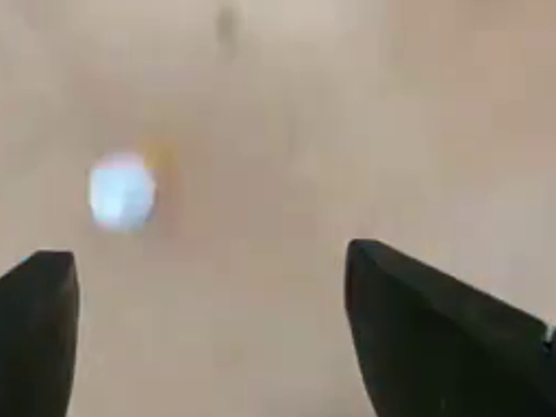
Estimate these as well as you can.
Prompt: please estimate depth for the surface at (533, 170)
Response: 221 mm.

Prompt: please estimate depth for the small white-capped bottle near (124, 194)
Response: 206 mm.

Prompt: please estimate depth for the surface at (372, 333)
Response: 101 mm.

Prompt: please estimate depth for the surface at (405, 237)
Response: 222 mm.

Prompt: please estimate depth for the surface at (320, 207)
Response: 217 mm.

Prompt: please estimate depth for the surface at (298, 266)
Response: 221 mm.

